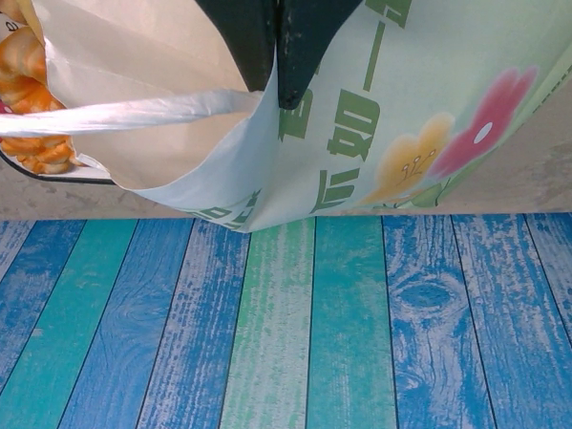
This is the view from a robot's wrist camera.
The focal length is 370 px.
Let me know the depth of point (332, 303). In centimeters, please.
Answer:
Approx. 47.2 centimetres.
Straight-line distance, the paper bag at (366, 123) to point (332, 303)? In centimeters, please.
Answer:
Approx. 36.5 centimetres.
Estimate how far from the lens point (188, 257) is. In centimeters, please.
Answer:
Approx. 54.1 centimetres.
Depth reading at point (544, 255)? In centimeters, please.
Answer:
Approx. 47.3 centimetres.
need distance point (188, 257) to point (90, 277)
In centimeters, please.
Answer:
Approx. 15.0 centimetres.
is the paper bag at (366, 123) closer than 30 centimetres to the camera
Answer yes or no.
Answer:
Yes.
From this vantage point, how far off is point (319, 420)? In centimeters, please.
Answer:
Approx. 39.3 centimetres.
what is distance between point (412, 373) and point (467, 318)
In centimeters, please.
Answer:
Approx. 9.5 centimetres.
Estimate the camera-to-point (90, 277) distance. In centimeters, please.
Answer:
Approx. 54.0 centimetres.
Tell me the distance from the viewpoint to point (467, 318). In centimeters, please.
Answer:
Approx. 43.9 centimetres.
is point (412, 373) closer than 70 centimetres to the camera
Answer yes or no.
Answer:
Yes.
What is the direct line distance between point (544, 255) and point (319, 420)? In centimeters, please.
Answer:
Approx. 34.7 centimetres.
